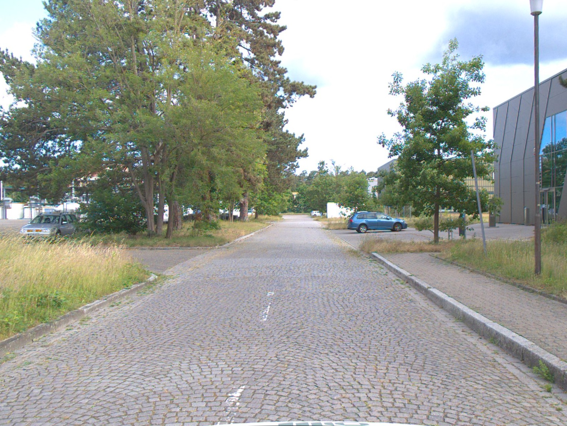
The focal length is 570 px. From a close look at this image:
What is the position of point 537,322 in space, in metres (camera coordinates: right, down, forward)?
(3.32, 1.36, 7.43)

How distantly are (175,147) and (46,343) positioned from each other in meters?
17.5

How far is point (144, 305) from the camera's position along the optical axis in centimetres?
1004

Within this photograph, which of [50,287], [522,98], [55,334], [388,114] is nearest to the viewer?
[55,334]

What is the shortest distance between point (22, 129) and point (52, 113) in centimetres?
323

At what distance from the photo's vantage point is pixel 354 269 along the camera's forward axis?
1573 centimetres

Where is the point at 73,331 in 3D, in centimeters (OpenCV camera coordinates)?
(-302, 162, 829)

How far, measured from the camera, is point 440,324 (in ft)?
27.1

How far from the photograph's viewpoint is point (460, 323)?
8517 millimetres

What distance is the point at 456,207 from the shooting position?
21210 millimetres

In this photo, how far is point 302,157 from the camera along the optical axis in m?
66.1

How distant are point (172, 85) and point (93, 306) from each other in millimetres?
15765

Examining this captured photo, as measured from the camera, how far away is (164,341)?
703 cm

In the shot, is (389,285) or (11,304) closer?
(11,304)

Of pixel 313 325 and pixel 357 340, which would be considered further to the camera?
pixel 313 325

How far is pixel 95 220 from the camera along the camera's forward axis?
90.5 feet

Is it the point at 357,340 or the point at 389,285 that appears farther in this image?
the point at 389,285

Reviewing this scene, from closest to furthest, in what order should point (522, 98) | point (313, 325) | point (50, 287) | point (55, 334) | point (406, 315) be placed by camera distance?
1. point (313, 325)
2. point (55, 334)
3. point (406, 315)
4. point (50, 287)
5. point (522, 98)

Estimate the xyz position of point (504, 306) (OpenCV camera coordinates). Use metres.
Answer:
(3.42, 1.38, 8.80)

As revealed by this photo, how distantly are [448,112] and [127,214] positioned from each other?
15.5m

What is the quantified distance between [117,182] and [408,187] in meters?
15.9

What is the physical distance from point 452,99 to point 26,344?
59.8 feet

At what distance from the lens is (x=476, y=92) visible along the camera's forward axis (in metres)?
21.1
